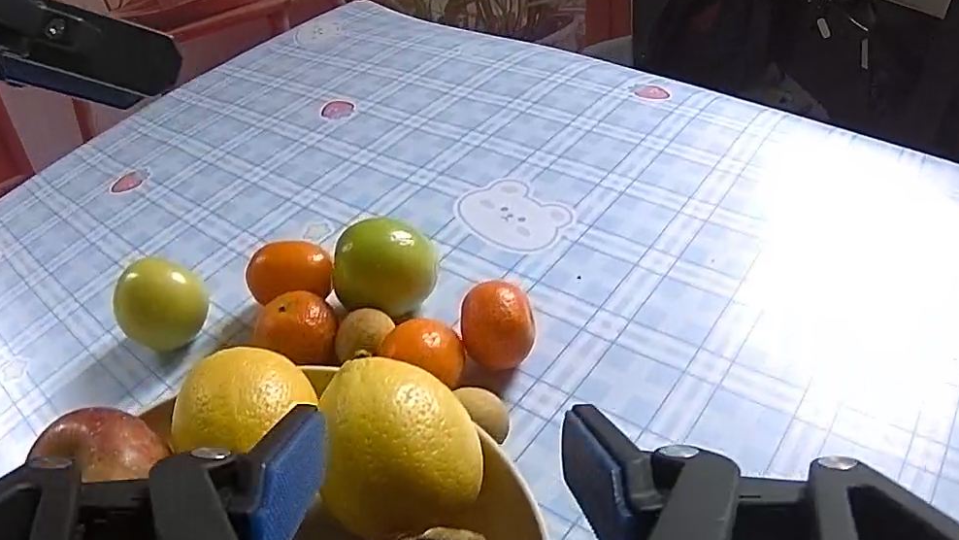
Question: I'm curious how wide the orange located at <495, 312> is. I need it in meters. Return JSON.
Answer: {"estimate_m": 0.031}

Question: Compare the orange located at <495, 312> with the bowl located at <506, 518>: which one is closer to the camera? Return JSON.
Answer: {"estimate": "bowl"}

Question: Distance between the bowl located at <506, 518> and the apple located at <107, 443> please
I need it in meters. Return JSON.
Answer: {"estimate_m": 0.138}

